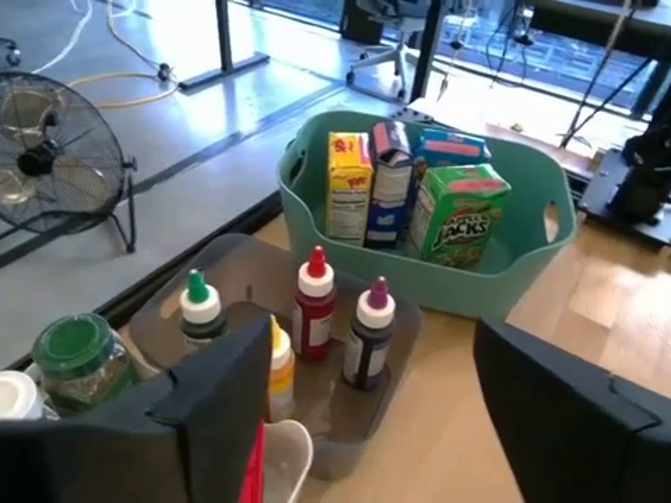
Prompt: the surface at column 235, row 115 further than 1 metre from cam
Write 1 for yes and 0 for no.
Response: 1

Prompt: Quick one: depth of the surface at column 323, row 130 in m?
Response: 0.51 metres

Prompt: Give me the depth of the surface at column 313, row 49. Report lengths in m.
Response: 3.37 metres

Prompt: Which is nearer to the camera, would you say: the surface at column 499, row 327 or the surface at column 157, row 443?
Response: The surface at column 157, row 443

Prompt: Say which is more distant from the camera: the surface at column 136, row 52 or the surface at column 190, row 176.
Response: The surface at column 136, row 52

